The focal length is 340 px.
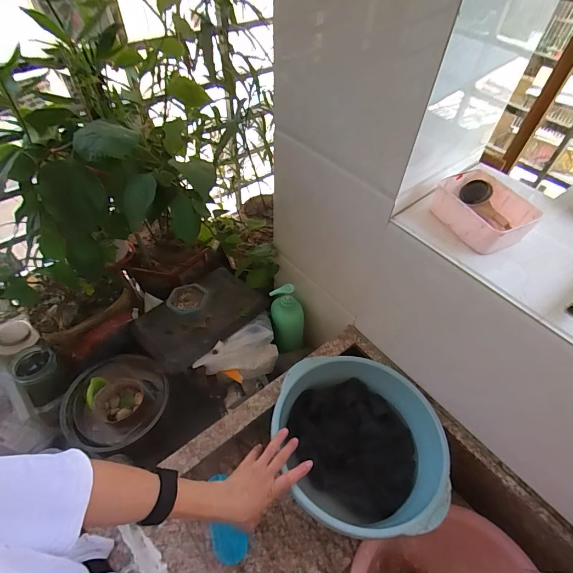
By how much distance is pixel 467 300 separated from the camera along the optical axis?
0.631 meters

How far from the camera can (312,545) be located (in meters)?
0.547

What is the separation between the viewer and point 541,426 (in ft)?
2.036

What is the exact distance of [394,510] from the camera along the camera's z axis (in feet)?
1.859

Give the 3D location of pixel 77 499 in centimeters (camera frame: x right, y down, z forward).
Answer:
(-19.8, 20.2, 31.4)

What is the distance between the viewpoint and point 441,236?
0.502 metres

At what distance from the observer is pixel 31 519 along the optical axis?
10.87 inches

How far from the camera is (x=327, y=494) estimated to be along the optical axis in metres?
0.580

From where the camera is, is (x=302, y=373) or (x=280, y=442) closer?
(x=280, y=442)

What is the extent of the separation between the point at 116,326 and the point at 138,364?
109 millimetres

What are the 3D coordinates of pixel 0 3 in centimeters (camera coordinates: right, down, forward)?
(-48.1, -47.3, 61.6)

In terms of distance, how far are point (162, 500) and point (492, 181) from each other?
63.3cm

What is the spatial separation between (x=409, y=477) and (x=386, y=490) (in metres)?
0.046

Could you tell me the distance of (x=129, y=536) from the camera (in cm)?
50.4

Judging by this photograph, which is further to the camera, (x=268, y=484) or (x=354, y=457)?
(x=354, y=457)

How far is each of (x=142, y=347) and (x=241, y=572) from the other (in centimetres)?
50.7

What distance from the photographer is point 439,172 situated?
539 millimetres

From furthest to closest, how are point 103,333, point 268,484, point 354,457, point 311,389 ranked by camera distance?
1. point 103,333
2. point 311,389
3. point 354,457
4. point 268,484

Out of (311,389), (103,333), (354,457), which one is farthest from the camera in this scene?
(103,333)

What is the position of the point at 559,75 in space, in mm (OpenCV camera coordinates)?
(607, -467, 791)

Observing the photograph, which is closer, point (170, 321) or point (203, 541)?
point (203, 541)

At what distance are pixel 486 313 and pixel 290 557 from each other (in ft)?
1.772

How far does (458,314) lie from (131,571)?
2.230ft
